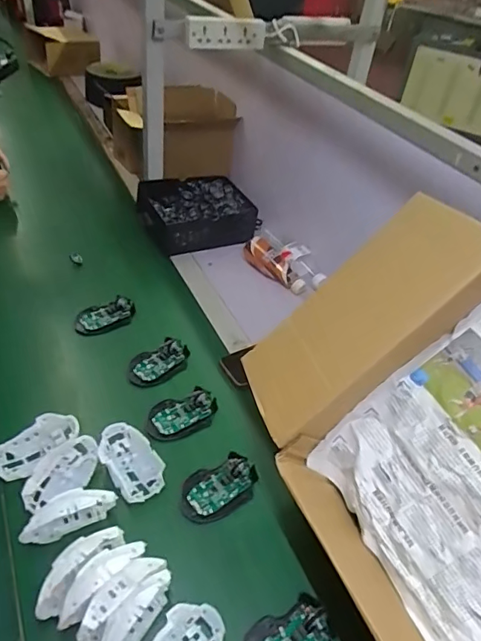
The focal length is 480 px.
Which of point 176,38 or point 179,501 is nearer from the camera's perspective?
point 179,501

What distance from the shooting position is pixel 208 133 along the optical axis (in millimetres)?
1213

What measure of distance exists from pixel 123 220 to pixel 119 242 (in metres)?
0.078

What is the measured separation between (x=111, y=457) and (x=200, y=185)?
707 mm

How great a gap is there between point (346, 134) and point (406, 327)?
2.724 ft

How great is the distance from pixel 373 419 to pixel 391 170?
84.6 cm

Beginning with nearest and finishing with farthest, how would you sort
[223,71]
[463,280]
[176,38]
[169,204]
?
[463,280], [176,38], [223,71], [169,204]

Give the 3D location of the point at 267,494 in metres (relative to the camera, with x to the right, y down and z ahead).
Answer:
(0.038, 0.246, 0.676)

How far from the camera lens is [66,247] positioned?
1188 millimetres

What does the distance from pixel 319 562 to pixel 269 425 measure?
0.193 meters

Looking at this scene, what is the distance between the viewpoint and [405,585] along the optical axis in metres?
0.522

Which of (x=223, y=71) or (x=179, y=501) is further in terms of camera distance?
(x=223, y=71)

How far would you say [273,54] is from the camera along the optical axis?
3.301ft

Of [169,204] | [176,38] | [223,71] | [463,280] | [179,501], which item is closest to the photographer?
[463,280]

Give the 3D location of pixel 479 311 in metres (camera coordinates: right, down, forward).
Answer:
(0.279, -0.011, 0.560)

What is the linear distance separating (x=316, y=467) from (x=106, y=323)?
19.41 inches

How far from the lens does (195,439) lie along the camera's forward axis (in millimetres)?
730

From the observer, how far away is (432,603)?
1.639 ft

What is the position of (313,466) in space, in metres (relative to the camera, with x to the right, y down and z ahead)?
(0.093, 0.186, 0.609)

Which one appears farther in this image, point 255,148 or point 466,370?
point 255,148

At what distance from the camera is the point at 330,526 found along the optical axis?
551mm

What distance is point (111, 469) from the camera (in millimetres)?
666

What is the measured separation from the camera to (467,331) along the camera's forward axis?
1.847ft
